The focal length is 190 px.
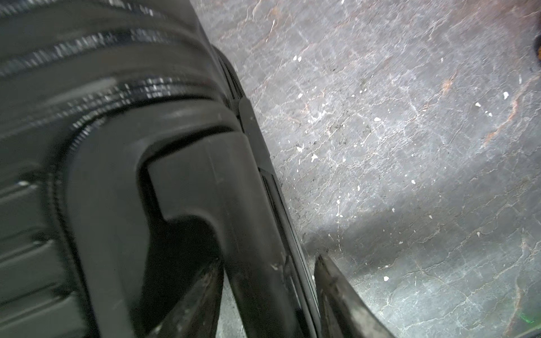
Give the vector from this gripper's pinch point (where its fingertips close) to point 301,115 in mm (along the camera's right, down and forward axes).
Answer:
(48, -118, 190)

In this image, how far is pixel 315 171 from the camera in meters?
0.285

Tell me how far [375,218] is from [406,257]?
2.87 inches

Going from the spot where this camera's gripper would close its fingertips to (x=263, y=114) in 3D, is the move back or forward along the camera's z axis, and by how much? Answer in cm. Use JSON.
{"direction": "forward", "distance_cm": 18.9}

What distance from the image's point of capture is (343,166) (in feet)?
0.939

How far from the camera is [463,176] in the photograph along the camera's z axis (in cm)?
29.0

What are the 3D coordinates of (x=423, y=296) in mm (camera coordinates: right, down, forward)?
(233, 189, 286)

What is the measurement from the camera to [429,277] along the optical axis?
287 mm

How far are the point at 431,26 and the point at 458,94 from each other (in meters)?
0.108

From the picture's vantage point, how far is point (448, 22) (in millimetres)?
292

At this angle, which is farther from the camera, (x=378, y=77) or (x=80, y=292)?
(x=378, y=77)

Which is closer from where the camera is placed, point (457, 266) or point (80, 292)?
point (80, 292)

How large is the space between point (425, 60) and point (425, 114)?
0.078 meters

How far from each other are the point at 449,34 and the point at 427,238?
0.974 feet

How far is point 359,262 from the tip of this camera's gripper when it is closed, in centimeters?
24.9

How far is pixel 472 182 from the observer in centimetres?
29.0

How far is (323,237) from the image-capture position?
0.284m

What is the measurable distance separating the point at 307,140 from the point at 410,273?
9.63 inches

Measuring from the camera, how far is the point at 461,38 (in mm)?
292

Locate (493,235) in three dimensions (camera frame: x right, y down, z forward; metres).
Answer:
(0.344, 0.103, 0.289)

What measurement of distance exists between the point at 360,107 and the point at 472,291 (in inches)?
12.36

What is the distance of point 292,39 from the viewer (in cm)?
28.7

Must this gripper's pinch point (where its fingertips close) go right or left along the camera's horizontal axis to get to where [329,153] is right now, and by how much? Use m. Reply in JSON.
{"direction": "right", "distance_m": 0.090}

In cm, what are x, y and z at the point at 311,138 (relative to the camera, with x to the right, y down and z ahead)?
(6.3, -3.5, 28.6)

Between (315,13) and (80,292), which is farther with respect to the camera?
(315,13)
